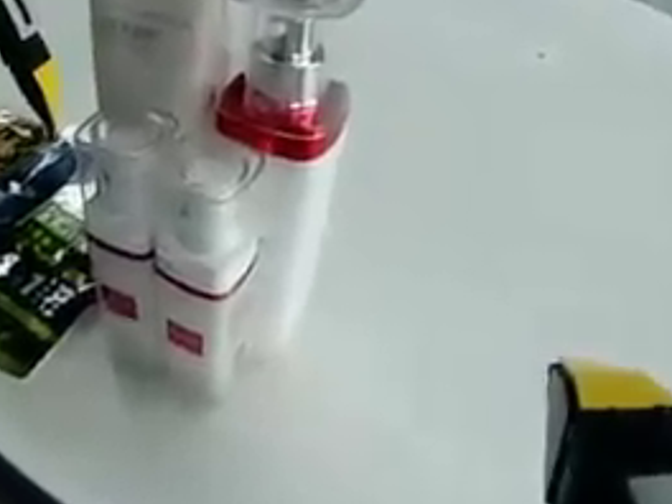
What is the range offset of point column 400, row 355 behind point column 624, row 484? Round it. -> Close to 19 cm.
What is the range offset of point column 446, row 421 behind point column 286, row 166? Round it. -> Close to 8 cm.
What is the range offset of point column 365, row 484 behind point column 151, row 159? Round it. -> Close to 6 cm.
What's the camera depth reading for point column 411, row 182? Round it. -> Looks like 35 cm.
dist point column 446, row 421 to point column 286, row 166? Round it. -> Roughly 15 cm in a straight line.
